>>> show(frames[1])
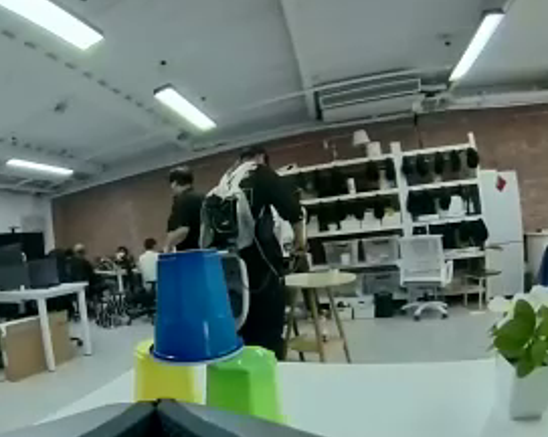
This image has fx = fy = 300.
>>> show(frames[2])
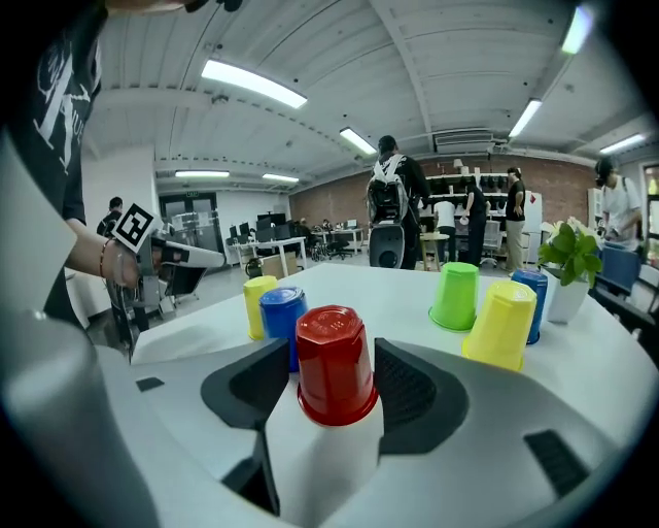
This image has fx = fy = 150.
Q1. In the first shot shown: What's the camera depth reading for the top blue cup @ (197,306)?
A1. about 0.20 metres

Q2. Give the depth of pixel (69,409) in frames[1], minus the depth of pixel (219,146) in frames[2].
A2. -1.94 metres

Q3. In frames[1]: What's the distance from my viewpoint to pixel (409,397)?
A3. about 0.40 metres

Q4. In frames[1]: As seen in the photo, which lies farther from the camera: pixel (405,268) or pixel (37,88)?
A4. pixel (405,268)

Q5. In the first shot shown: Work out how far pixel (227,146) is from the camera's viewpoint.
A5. about 4.94 metres

